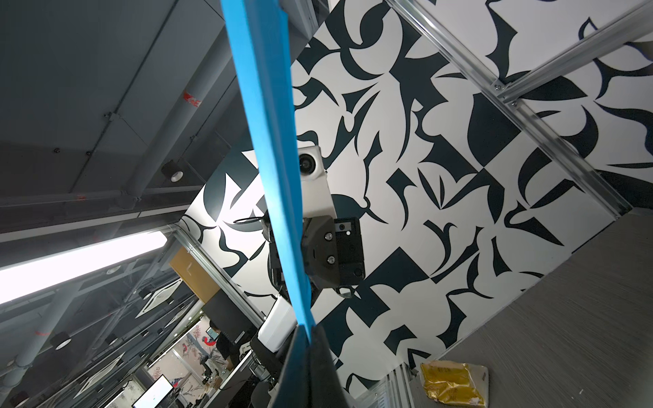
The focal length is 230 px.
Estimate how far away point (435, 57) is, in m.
0.641
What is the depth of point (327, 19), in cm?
68.0
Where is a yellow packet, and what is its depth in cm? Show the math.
Location: (454, 383)
Endpoints: (421, 380), (487, 386)
Apparent size = sqrt((487 - 421)^2 + (386 - 380)^2) = 66 px
Physical size: about 15.6 cm
Depth = focal length * physical size / apparent size = 230 * 15.6 / 66 = 54.4 cm
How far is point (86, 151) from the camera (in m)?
2.281
